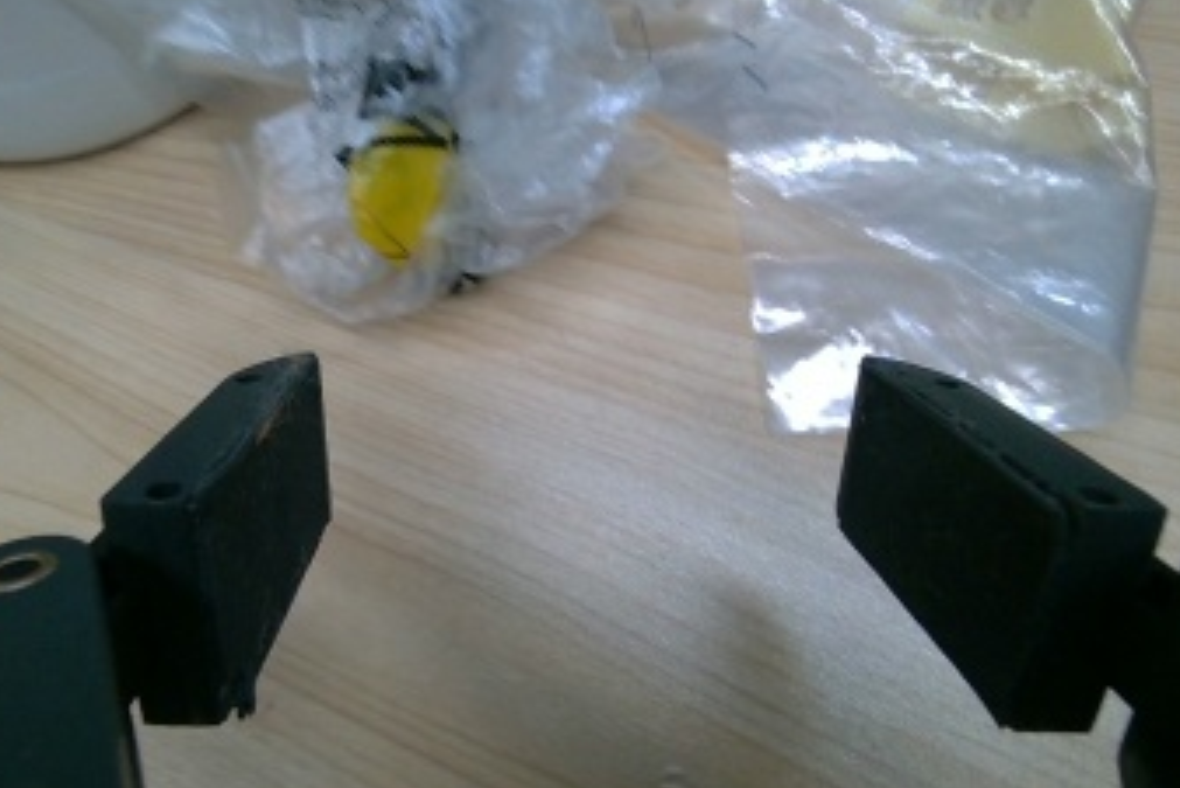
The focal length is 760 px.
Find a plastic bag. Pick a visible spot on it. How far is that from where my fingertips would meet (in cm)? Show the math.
Where the fingertips would meet: pixel (579, 436), depth ≈ 11.2 cm
Plastic bag: pixel (922, 106), depth ≈ 17.7 cm
Forward = object depth - fingertip depth = 17.7 - 11.2 = 6.5 cm
Right of the fingertips ≈ 8.6 cm
Down from the fingertips ≈ -7.2 cm
Straight-line distance = √(forward² + right² + down²) = √(6.5² + 8.6² + (-7.2)²) = 13.0 cm
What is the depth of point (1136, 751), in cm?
6.5
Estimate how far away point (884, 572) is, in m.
0.089
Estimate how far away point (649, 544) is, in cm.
12.6
